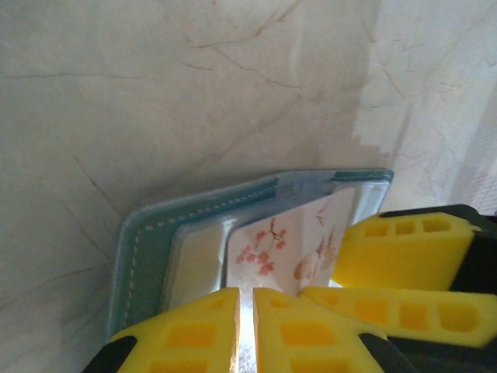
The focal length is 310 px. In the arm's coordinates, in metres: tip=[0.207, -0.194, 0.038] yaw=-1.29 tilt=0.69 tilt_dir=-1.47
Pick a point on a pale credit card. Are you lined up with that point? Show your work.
Pale credit card: pixel (291, 242)
Spot straight below the gripper: (203, 258)
Error right in the picture ~ 0.025 m
Error up in the picture ~ 0.006 m
Picture right, in the arm's axes = (cos(yaw), sin(yaw)) = (cos(-1.29), sin(-1.29)) = (0.277, -0.961)
Picture up, in the arm's axes = (-sin(yaw), cos(yaw)) = (0.961, 0.277)
Move = error right * picture right + error up * picture up = 0.025 * (0.277, -0.961) + 0.006 * (0.961, 0.277) = (0.013, -0.022) m
Goal = tip + move = (0.207, -0.194) + (0.013, -0.022) = (0.220, -0.216) m
Length of the move = sqrt(0.013**2 + (-0.022)**2) = 0.026 m
Lined up (within 0.02 m)? 0.026 >= 0.02, so no
